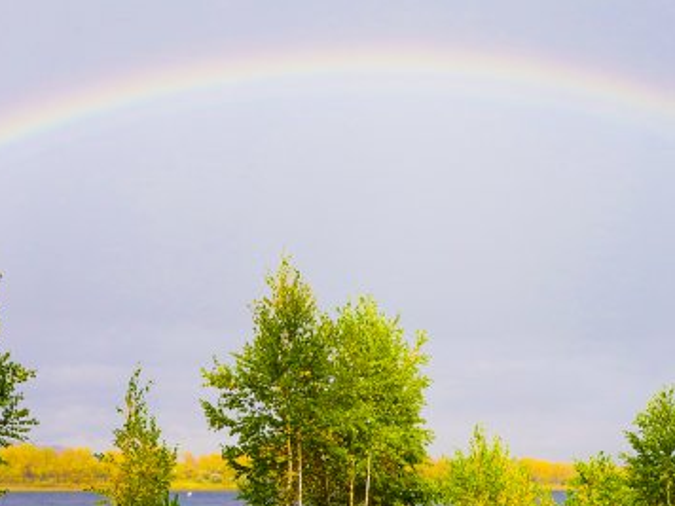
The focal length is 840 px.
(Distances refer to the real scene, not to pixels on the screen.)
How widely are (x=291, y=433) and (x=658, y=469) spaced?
74.6ft

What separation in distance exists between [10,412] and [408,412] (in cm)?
1564

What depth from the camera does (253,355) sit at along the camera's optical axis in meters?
34.3

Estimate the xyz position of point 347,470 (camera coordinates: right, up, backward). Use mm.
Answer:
(495, -9314, -34684)

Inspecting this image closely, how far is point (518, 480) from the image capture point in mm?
57172

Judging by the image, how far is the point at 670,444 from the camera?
44.6 meters

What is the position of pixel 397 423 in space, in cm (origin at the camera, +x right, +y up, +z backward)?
(263, -747, -3546)

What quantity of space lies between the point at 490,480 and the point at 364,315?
68.6 feet

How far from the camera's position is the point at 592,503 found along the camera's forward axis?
55.7 metres

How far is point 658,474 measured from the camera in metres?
44.3

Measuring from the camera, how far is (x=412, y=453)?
3519cm

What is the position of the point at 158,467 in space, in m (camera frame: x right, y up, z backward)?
(-8.03, -9.89, -38.02)

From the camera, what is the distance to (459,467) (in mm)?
52775

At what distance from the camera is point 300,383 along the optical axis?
111 ft

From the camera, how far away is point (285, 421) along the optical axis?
112ft
